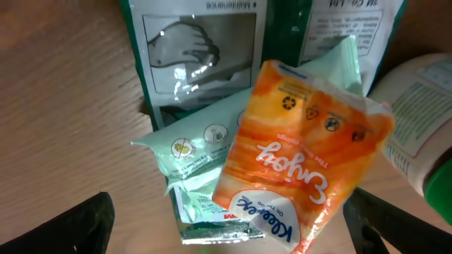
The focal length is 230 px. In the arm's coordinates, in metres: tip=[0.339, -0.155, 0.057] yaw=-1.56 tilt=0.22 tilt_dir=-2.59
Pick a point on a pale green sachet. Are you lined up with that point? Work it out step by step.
Pale green sachet: pixel (205, 141)
Going straight down, the gripper lands at: (221, 195)
Gap right in the image ≈ -0.006 m
Gap up in the image ≈ 0.007 m
Image right, in the arm's axes = (cos(yaw), sin(yaw)) = (cos(-1.56), sin(-1.56)) = (0.011, -1.000)
Image up, in the arm's axes = (-sin(yaw), cos(yaw)) = (1.000, 0.011)
Move = gap right × image right + gap up × image up = -0.006 × (0.011, -1.000) + 0.007 × (1.000, 0.011) = (0.007, 0.006) m
New position = tip + move = (0.339, -0.155) + (0.007, 0.006) = (0.346, -0.149) m
Distance to move = √(0.007² + 0.006²) = 0.009 m
Lined up (within 0.02 m)? 0.009 < 0.02, so yes
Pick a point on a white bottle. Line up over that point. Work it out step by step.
White bottle: pixel (417, 106)
Going straight down, the gripper lands at: (221, 195)
Gap right in the image ≈ 0.100 m
Gap up in the image ≈ 0.026 m
Image right, in the arm's axes = (cos(yaw), sin(yaw)) = (cos(-1.56), sin(-1.56)) = (0.011, -1.000)
Image up, in the arm's axes = (-sin(yaw), cos(yaw)) = (1.000, 0.011)
Move = gap right × image right + gap up × image up = 0.100 × (0.011, -1.000) + 0.026 × (1.000, 0.011) = (0.027, -0.100) m
New position = tip + move = (0.339, -0.155) + (0.027, -0.100) = (0.366, -0.255) m
Distance to move = √(0.027² + (-0.100)²) = 0.104 m
Lined up before moving (within 0.02 m)? 0.104 ≥ 0.02, so no
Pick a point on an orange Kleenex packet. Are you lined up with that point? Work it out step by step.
Orange Kleenex packet: pixel (304, 155)
Going straight down, the gripper lands at: (221, 195)
Gap right in the image ≈ 0.032 m
Gap up in the image ≈ 0.022 m
Image right, in the arm's axes = (cos(yaw), sin(yaw)) = (cos(-1.56), sin(-1.56)) = (0.011, -1.000)
Image up, in the arm's axes = (-sin(yaw), cos(yaw)) = (1.000, 0.011)
Move = gap right × image right + gap up × image up = 0.032 × (0.011, -1.000) + 0.022 × (1.000, 0.011) = (0.022, -0.032) m
New position = tip + move = (0.339, -0.155) + (0.022, -0.032) = (0.361, -0.187) m
Distance to move = √(0.022² + (-0.032)²) = 0.039 m
Lined up (within 0.02 m)? 0.039 ≥ 0.02, so no
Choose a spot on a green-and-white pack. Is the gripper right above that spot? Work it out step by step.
Green-and-white pack: pixel (198, 42)
Going straight down, the gripper lands at: (221, 195)
Gap right in the image ≈ -0.006 m
Gap up in the image ≈ 0.052 m
Image right, in the arm's axes = (cos(yaw), sin(yaw)) = (cos(-1.56), sin(-1.56)) = (0.011, -1.000)
Image up, in the arm's axes = (-sin(yaw), cos(yaw)) = (1.000, 0.011)
Move = gap right × image right + gap up × image up = -0.006 × (0.011, -1.000) + 0.052 × (1.000, 0.011) = (0.052, 0.007) m
New position = tip + move = (0.339, -0.155) + (0.052, 0.007) = (0.391, -0.148) m
Distance to move = √(0.052² + 0.007²) = 0.052 m
Lined up (within 0.02 m)? 0.052 ≥ 0.02, so no
